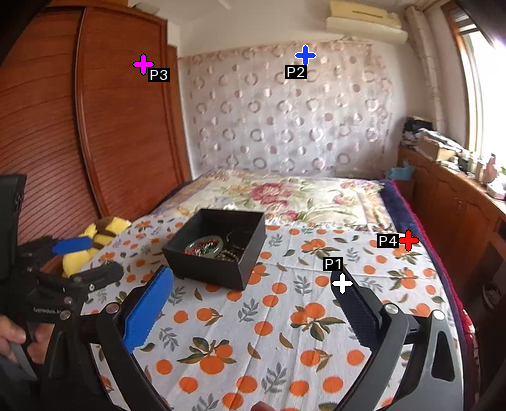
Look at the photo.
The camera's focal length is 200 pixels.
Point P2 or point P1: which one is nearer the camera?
point P1
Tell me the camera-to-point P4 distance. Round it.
approximately 0.29 metres
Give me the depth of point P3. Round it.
approximately 0.81 metres
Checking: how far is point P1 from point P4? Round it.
approximately 0.33 metres
